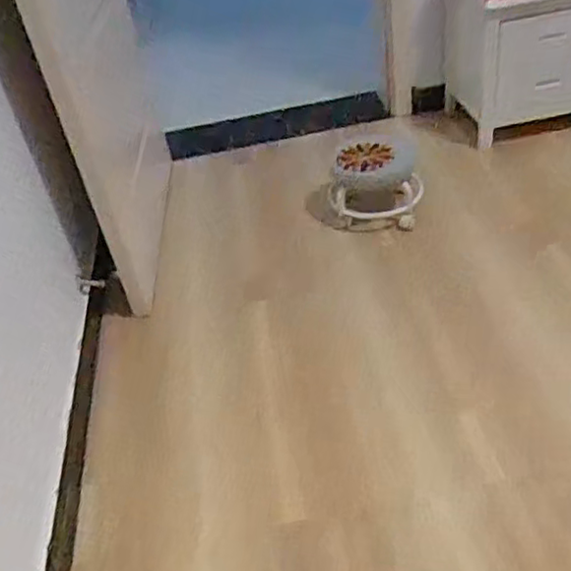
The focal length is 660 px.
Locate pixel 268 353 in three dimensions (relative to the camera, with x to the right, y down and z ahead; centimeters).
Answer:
(-4.2, 16.4, 158.9)

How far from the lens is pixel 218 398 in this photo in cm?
144.3

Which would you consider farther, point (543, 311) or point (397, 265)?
point (397, 265)

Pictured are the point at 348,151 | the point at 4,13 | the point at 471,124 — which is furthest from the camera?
the point at 471,124

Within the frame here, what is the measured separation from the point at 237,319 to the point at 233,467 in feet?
1.346

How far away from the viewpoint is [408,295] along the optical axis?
72.05 inches

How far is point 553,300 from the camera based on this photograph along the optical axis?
1654 mm

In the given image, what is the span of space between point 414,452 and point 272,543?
1.221 feet

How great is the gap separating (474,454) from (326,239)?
0.695m

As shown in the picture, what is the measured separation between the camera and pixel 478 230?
1.960 metres

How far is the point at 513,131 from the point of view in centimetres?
209.3

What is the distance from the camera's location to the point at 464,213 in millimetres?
1954

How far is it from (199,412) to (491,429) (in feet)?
2.096

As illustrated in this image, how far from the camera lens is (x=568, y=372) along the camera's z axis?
1.531 meters

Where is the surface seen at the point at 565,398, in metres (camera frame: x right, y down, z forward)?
(0.634, 0.255, 1.506)

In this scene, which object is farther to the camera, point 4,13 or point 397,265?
point 397,265

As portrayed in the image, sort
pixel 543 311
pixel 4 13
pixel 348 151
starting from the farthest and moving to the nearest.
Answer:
pixel 348 151 > pixel 543 311 > pixel 4 13

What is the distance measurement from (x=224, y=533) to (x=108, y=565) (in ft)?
0.727

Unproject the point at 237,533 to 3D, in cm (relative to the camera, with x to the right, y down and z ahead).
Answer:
(-9.3, 48.1, 128.4)

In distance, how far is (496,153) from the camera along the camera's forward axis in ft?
6.785

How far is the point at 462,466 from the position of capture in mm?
1416

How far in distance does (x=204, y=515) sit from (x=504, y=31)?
57.76 inches
